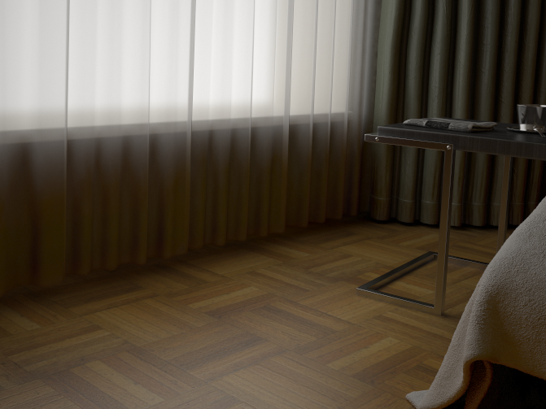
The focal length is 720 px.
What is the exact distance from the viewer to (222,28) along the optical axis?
2401 mm

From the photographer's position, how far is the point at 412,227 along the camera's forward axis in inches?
121

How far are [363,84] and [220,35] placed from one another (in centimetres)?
79

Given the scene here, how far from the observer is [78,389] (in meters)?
1.58

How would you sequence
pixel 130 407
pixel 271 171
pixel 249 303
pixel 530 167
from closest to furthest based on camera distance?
pixel 130 407, pixel 249 303, pixel 271 171, pixel 530 167

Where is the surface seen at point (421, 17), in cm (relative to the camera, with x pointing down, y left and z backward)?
(-77, -61, -290)

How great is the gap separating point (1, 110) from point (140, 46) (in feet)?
1.58

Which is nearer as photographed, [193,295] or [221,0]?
[193,295]

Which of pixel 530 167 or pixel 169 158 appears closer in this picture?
pixel 169 158

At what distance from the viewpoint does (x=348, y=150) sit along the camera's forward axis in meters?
3.04

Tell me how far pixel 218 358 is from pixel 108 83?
0.89 meters

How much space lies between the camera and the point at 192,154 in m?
2.44

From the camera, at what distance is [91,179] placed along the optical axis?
215 cm

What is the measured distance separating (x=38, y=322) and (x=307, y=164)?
48.8 inches

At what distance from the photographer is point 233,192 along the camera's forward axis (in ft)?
8.52

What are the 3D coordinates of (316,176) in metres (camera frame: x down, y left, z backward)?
(-0.11, -0.17, -2.90)

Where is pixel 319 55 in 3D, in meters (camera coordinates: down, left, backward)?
(-0.59, -0.18, -2.80)

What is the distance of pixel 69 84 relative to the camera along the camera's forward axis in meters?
2.08

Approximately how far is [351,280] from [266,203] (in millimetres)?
496

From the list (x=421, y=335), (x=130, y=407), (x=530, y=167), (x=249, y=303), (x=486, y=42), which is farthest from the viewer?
(x=530, y=167)

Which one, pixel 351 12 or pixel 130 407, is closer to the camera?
pixel 130 407

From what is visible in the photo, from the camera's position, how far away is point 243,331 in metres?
1.91

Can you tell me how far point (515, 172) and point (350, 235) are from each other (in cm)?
79
